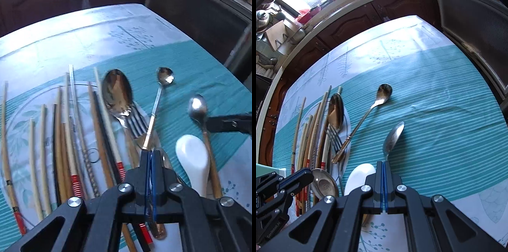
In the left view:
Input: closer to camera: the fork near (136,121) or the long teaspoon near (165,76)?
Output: the fork
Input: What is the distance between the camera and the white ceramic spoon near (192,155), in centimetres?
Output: 16.9 centimetres
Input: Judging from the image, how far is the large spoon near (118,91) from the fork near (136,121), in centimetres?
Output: 4.2 centimetres
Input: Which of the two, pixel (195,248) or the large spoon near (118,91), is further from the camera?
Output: the large spoon near (118,91)
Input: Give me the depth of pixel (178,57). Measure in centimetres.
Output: 28.2 centimetres
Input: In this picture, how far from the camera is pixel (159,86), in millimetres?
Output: 238 millimetres
